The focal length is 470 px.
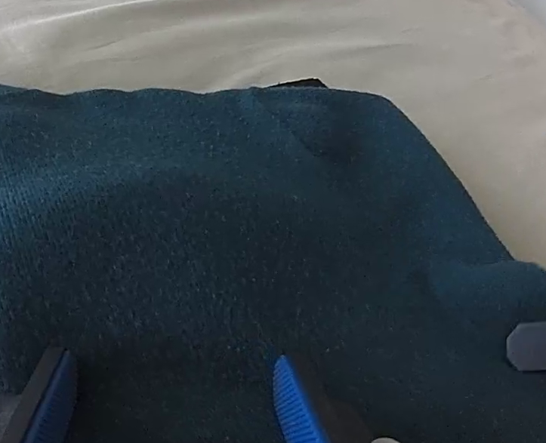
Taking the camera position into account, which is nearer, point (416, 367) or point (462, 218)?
point (416, 367)

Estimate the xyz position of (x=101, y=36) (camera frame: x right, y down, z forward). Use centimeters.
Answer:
(-11.1, -12.7, 27.9)

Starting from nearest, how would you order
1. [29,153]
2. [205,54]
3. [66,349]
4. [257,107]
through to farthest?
1. [66,349]
2. [29,153]
3. [257,107]
4. [205,54]

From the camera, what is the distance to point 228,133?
7.71 inches

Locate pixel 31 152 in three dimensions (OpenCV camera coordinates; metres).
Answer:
(-0.087, -0.026, 0.151)

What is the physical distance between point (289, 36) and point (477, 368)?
11.11 inches

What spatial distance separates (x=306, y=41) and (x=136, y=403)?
314mm

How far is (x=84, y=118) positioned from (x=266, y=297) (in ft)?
0.36

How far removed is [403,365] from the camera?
5.65 inches

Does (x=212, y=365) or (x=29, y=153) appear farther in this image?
(x=29, y=153)

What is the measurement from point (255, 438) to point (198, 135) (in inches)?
4.89

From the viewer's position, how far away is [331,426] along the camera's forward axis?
0.276 feet

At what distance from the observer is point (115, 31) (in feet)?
0.94

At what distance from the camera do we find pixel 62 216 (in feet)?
0.43

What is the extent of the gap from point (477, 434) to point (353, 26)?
364mm

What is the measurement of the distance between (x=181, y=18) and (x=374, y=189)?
0.700ft

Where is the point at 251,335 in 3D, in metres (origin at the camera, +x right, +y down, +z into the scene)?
(-0.006, 0.033, 0.131)

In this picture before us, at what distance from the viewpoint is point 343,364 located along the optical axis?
0.14 meters

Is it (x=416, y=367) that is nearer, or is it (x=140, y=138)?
(x=416, y=367)

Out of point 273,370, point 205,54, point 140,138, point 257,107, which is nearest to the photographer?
point 273,370

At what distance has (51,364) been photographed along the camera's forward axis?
0.303 ft

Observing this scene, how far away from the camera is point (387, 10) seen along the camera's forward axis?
45.5cm

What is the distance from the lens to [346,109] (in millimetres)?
237
